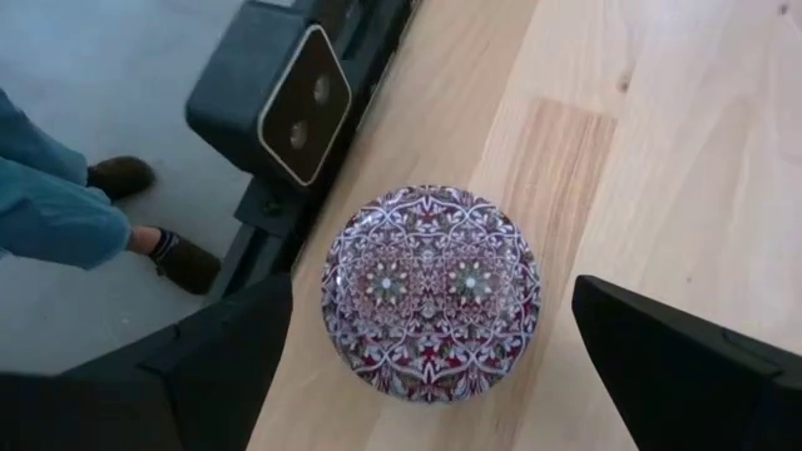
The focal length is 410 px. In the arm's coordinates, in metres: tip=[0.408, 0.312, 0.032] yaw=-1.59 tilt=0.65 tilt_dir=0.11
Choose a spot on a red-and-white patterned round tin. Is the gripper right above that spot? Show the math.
Red-and-white patterned round tin: at (430, 291)
Spot straight below the gripper: (438, 292)
Error right in the picture ≈ -0.002 m
Error up in the picture ≈ 0.000 m
Picture right, in the arm's axes = (cos(yaw), sin(yaw)) = (cos(-1.59), sin(-1.59)) = (-0.019, -1.000)
Picture up, in the arm's axes = (-sin(yaw), cos(yaw)) = (1.000, -0.019)
Move = error right * picture right + error up * picture up = -0.002 * (-0.019, -1.000) + 0.000 * (1.000, -0.019) = (0.000, 0.002) m
Goal = tip + move = (0.408, 0.312) + (0.000, 0.002) = (0.408, 0.314) m
Length of the move = sqrt(0.000^2 + 0.002^2) = 0.002 m
Lined up (within 0.02 m)? 0.002 < 0.02, so yes
